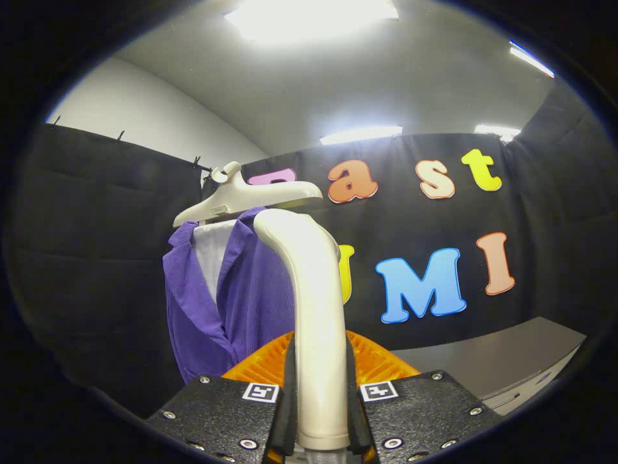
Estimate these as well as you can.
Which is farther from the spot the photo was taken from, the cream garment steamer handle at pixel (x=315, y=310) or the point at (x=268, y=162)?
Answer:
The point at (x=268, y=162).
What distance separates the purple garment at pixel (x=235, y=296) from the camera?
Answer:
31.5 cm.
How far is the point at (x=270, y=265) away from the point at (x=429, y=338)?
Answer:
75.5 cm.
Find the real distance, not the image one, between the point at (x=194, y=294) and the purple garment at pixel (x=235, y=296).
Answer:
9.2 cm.
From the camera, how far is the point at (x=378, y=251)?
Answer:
82.7 cm.
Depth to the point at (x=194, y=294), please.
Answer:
32.8 cm.
